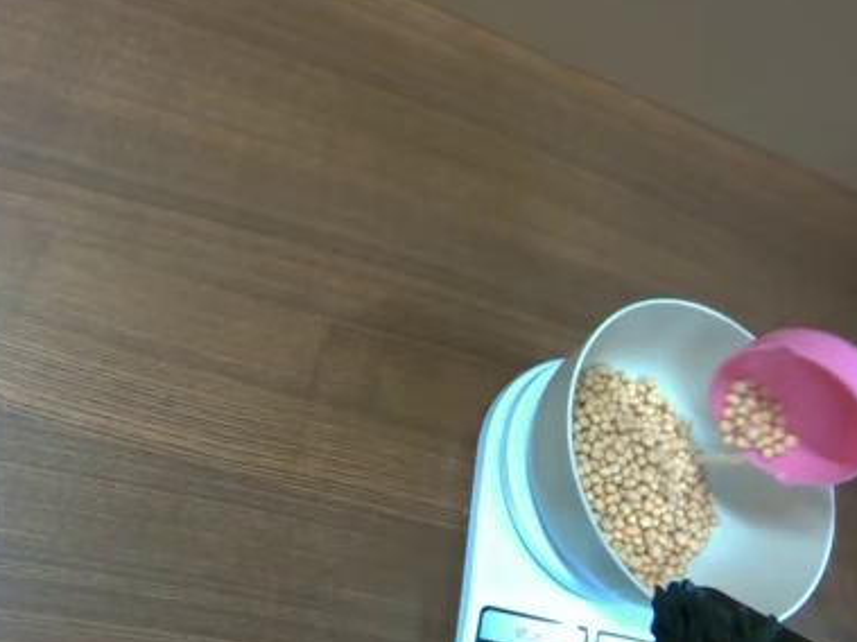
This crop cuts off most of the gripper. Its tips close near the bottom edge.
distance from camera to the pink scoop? Approximately 31.7 cm
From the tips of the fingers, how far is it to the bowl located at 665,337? Approximately 37.2 cm
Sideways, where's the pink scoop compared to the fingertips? Right 21.4 cm
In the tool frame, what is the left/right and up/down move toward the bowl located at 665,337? Right 18.7 cm, then down 9.9 cm
